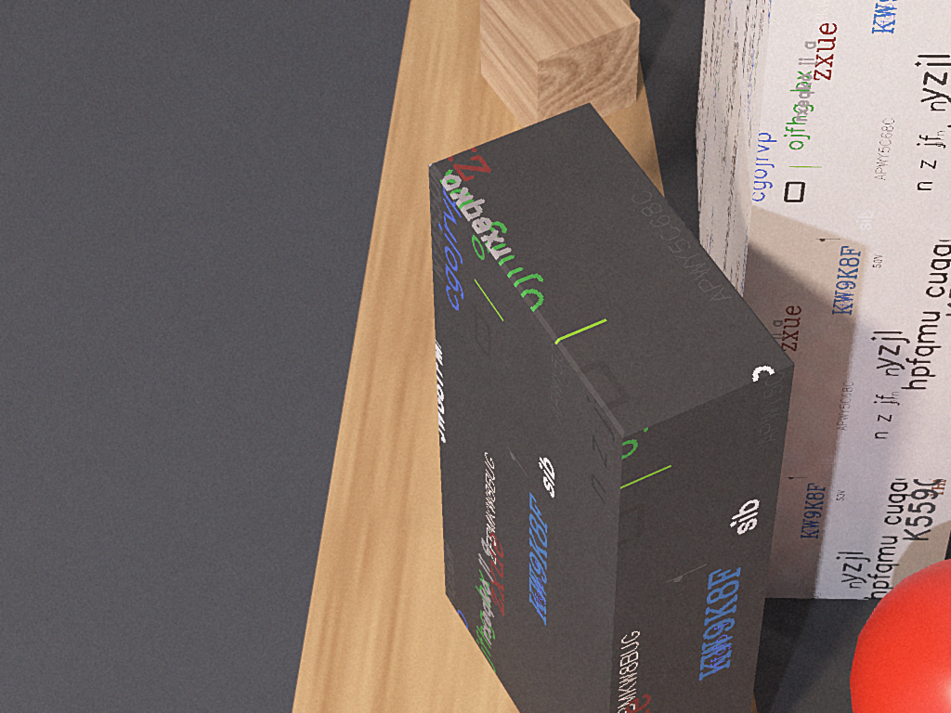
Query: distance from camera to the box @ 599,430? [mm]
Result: 504 mm
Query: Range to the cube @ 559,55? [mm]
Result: 737 mm
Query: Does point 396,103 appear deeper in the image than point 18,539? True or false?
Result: false
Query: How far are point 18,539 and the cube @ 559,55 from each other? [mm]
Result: 1106 mm
